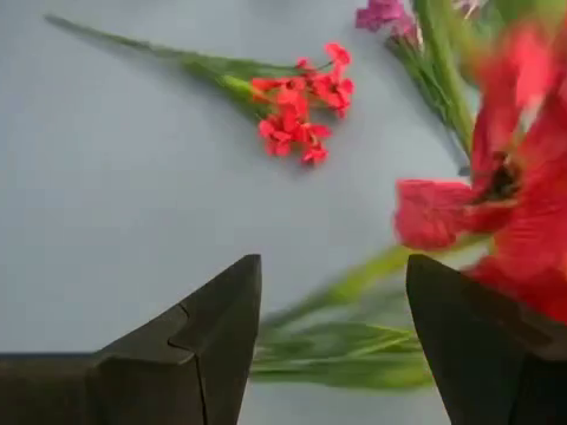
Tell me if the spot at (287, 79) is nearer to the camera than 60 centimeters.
yes
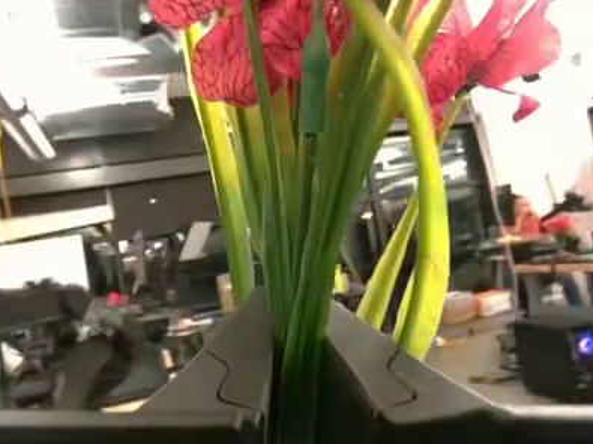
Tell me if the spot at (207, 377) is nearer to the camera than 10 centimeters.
yes
